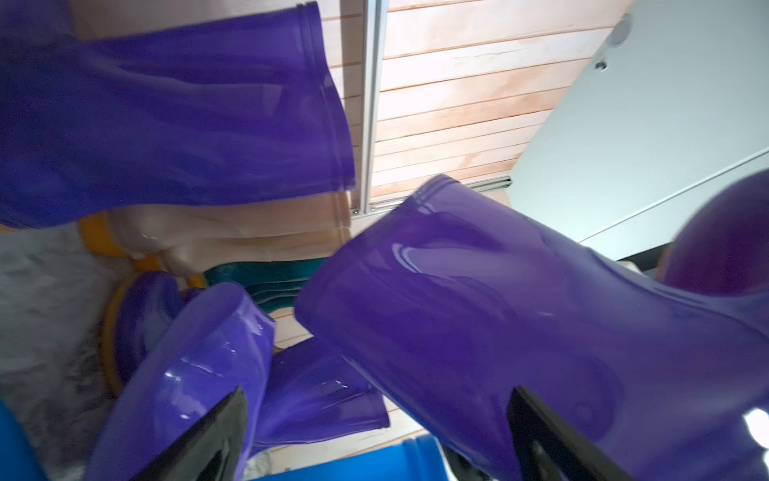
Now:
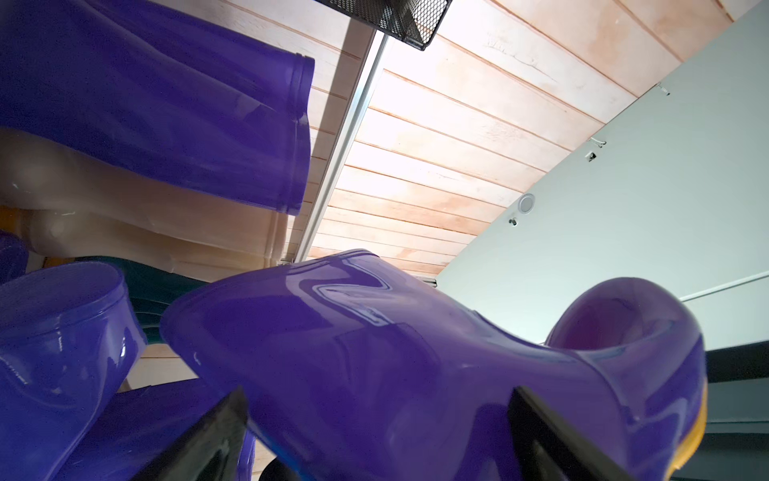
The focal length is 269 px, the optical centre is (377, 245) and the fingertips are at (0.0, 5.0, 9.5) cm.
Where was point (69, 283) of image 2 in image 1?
[212, 305]
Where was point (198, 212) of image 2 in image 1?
[271, 209]
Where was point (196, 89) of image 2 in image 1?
[225, 104]
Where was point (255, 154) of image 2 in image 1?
[298, 147]
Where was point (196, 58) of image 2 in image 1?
[214, 68]
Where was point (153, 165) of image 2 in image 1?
[226, 194]
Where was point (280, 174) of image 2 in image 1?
[326, 154]
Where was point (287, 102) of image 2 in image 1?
[307, 70]
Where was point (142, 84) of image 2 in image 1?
[187, 125]
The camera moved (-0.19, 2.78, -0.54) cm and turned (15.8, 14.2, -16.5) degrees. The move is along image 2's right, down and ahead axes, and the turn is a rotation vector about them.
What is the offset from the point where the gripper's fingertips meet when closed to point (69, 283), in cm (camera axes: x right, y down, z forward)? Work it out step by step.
In image 1: (212, 305)
Lens distortion: small
Without the rotation = (212, 305) rotated by (-15.8, -14.2, 16.5) degrees = (50, 334)
Parallax in y = 334 - 283 = 51 px
Pixels from centre = 334 - 245 = 89 px
Depth = (focal length * move down - pixels from centre * move ahead) / parallax = (269 * 2.78 - 89 * (-0.54)) / 51 = (747.82 - (-48.06)) / 51 = 795.88 / 51 = 15.6 cm
Right of the camera ≈ -17.9 cm
Down from the camera ≈ 2.0 cm
Offset = (right, down, depth) - fingertips = (-17.9, 2.0, 15.6) - (0.0, 5.0, 9.5) = (-17.9, -3.0, 6.1) cm
If I closed now, would that point be between the fingertips? no
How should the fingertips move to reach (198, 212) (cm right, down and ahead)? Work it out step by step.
In image 1: (271, 209)
Lens distortion: small
Without the rotation = (271, 209) rotated by (-15.8, -14.2, 16.5) degrees = (193, 240)
Parallax in y = 240 - 212 = 28 px
Pixels from centre = 240 - 245 = -5 px
Depth = (focal length * move down - pixels from centre * move ahead) / parallax = (269 * 2.78 - (-5) * (-0.54)) / 28 = (747.82 - 2.7) / 28 = 745.12 / 28 = 26.6 cm
Right of the camera ≈ -17.7 cm
Down from the camera ≈ -3.1 cm
Offset = (right, down, depth) - fingertips = (-17.7, -3.1, 26.6) - (0.0, 5.0, 9.5) = (-17.7, -8.1, 17.1) cm
If I closed now, would that point be between the fingertips? no
